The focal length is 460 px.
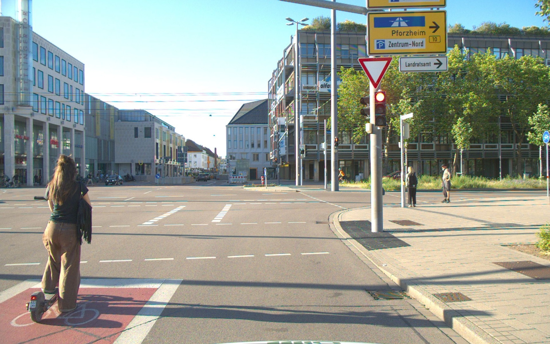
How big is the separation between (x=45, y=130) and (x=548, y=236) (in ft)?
244

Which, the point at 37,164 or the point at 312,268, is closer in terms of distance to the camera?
the point at 312,268

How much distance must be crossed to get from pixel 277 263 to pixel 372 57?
5.88 metres

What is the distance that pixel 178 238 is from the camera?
33.5 ft

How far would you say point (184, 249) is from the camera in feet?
28.9

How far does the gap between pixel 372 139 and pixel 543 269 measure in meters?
63.0

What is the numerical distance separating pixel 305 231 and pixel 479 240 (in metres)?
3.99

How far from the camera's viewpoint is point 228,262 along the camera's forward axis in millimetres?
7626

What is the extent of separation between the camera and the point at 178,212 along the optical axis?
16.6 metres

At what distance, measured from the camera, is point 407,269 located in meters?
7.14

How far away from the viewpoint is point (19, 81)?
200ft

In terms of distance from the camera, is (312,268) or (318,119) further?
(318,119)

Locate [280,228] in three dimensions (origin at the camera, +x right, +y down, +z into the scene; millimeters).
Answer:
(32, 1465, 11981)

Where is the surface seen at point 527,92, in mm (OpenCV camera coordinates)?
(31666, -9307, 59107)

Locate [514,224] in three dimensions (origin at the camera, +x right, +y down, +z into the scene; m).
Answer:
(6.02, 1.35, 11.83)

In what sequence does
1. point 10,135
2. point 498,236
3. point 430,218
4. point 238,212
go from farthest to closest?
point 10,135
point 238,212
point 430,218
point 498,236

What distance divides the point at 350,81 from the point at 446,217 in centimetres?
4437

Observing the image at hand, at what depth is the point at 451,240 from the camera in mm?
9338

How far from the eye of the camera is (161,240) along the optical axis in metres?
9.86

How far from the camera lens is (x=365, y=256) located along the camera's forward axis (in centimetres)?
822

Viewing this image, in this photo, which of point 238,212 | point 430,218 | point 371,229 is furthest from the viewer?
point 238,212

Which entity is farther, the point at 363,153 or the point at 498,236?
the point at 363,153

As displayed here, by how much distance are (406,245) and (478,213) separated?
6.85 meters
